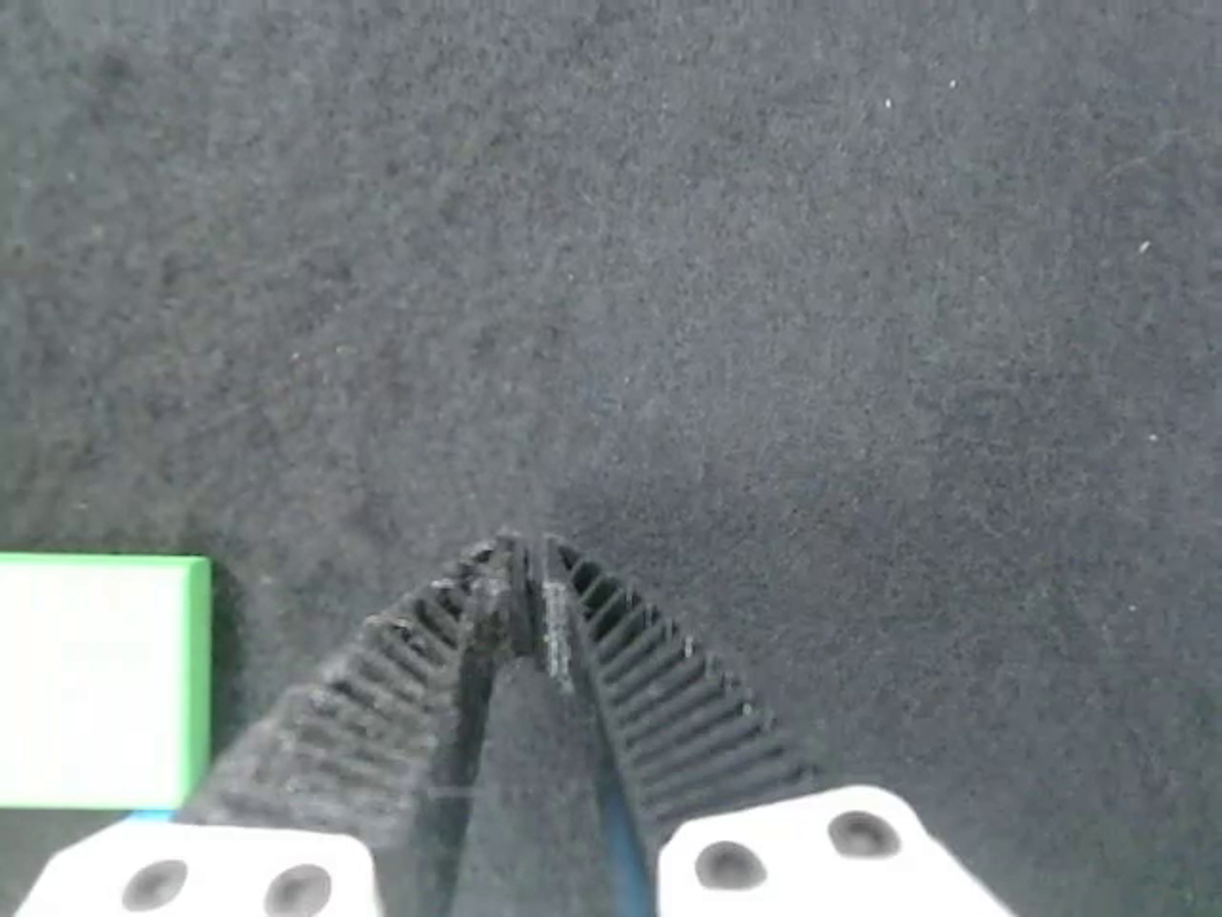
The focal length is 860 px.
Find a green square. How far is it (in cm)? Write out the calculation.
Position in the image: (96, 681)
Opposite edges: (105, 554), (105, 809)
Apparent size = 809 - 554 = 255 px
True size: about 3.5 cm
Depth = focal length * true size / apparent size = 860 * 3.5 / 255 = 11.8 cm
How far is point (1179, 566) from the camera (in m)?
0.141
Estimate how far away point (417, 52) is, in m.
0.133
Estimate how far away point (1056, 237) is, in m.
0.138
